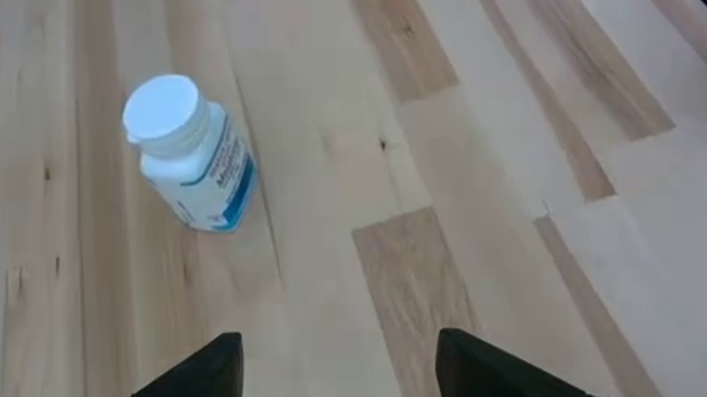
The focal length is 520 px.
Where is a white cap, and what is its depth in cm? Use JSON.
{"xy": [167, 104], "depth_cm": 24.3}
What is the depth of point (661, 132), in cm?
26.6
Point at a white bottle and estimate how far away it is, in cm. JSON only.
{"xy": [195, 156], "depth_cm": 25.3}
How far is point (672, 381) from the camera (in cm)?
21.7
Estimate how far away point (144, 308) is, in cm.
29.5
